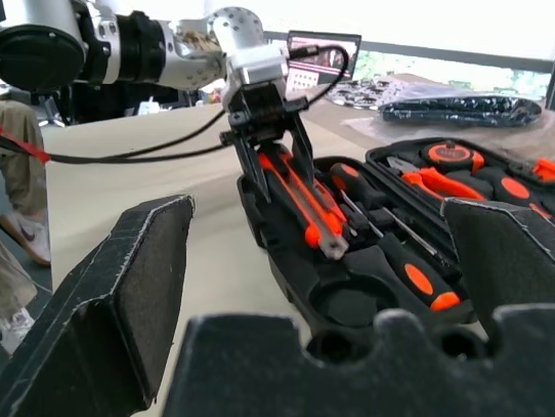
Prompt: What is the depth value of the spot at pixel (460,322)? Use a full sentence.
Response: The estimated depth of the spot at pixel (460,322) from the camera is 243 mm.

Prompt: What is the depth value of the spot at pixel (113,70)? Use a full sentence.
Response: The estimated depth of the spot at pixel (113,70) from the camera is 336 mm.

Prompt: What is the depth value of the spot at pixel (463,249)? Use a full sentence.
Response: The estimated depth of the spot at pixel (463,249) from the camera is 92 mm.

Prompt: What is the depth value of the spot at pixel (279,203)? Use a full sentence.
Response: The estimated depth of the spot at pixel (279,203) from the camera is 361 mm.

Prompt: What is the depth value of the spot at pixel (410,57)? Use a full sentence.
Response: The estimated depth of the spot at pixel (410,57) from the camera is 1021 mm.

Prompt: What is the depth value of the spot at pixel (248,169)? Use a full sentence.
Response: The estimated depth of the spot at pixel (248,169) from the camera is 361 mm.

